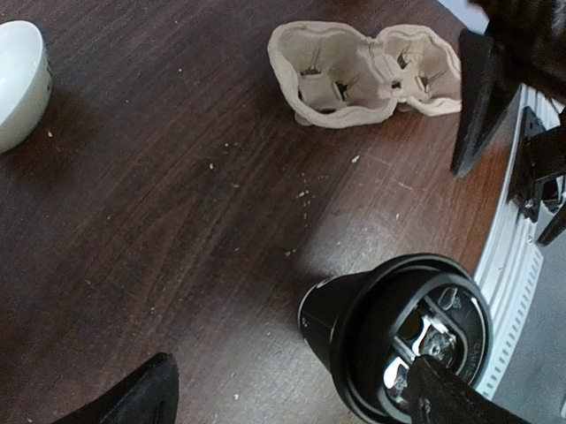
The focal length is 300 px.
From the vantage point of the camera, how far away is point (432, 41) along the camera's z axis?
0.261m

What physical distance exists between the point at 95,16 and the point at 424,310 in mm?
374

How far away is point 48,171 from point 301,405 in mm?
286

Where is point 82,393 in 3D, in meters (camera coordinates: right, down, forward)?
(-0.166, 0.138, 0.169)

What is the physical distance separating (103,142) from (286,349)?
0.222 metres

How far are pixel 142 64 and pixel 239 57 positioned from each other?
3.52 inches

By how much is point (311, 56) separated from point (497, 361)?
1.290 ft

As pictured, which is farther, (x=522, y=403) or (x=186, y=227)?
(x=522, y=403)

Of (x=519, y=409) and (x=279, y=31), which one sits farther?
(x=519, y=409)

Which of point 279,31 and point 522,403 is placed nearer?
point 279,31

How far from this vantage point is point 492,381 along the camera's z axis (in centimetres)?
26.6

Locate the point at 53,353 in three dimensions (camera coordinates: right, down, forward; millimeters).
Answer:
(-189, 106, 168)

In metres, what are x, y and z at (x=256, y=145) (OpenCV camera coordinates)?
(-0.028, -0.062, 0.236)

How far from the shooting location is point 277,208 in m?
0.233

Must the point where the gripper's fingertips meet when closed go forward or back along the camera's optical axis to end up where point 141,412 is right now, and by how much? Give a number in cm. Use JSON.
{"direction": "back", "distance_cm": 2.8}

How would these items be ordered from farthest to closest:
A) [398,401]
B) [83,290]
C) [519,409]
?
1. [519,409]
2. [83,290]
3. [398,401]

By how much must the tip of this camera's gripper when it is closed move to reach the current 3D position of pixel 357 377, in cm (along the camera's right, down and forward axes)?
(2.7, 1.2, 1.7)

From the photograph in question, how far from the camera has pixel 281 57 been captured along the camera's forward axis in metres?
0.204

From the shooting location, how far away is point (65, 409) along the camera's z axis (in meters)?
0.161

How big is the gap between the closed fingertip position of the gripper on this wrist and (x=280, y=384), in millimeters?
142

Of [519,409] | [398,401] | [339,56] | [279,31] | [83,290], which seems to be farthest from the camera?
[519,409]

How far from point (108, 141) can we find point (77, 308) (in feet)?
0.441

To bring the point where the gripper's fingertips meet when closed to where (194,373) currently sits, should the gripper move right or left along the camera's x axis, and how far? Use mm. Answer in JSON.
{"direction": "left", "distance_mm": 74}

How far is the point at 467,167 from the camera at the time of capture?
149 mm

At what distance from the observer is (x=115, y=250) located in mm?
196

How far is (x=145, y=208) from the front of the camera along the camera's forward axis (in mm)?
206

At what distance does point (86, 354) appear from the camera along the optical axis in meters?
0.177
